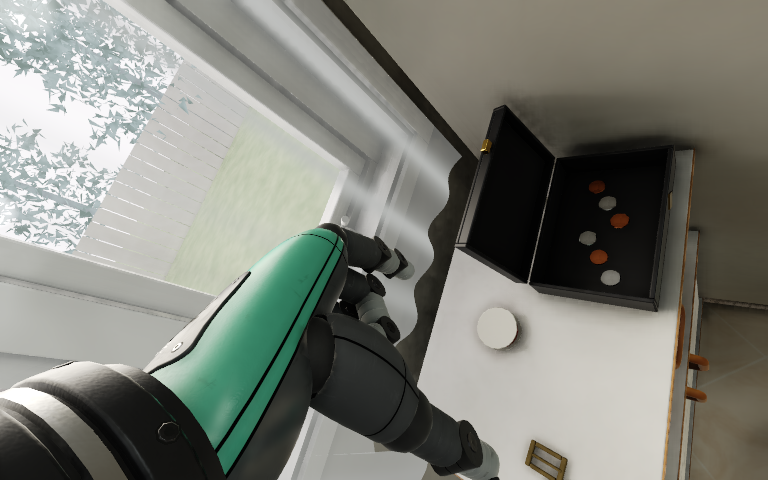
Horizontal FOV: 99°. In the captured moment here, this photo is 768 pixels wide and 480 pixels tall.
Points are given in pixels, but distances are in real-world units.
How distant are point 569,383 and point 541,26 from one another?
49.0 centimetres

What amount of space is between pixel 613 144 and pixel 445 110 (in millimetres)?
288

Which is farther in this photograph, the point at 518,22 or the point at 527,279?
the point at 527,279

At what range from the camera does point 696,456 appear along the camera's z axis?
3.259ft

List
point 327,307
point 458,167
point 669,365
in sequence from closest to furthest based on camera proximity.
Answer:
point 327,307 < point 669,365 < point 458,167

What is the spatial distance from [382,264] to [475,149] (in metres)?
0.57

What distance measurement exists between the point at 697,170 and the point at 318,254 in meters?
0.71

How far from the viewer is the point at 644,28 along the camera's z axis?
0.37 m

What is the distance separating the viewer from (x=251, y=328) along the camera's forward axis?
8.3cm

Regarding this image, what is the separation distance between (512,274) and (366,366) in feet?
1.53

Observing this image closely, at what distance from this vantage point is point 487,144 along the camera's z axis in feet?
1.61

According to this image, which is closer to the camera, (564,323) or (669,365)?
(669,365)

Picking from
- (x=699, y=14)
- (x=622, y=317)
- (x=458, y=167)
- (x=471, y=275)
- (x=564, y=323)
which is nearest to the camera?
(x=699, y=14)

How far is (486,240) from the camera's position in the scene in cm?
50.6

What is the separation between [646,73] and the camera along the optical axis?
0.42m

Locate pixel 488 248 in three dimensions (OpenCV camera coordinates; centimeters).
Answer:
(16.1, 1.3, 50.8)

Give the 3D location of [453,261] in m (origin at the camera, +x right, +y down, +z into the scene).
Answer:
(0.150, 0.046, 0.714)

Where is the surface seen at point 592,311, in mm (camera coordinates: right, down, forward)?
(320, 110, 508)

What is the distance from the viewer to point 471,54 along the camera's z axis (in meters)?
0.48

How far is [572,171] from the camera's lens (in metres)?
0.61

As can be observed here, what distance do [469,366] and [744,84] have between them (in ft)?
1.77

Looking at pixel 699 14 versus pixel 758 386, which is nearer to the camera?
pixel 699 14

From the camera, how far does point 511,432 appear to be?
51.5 cm
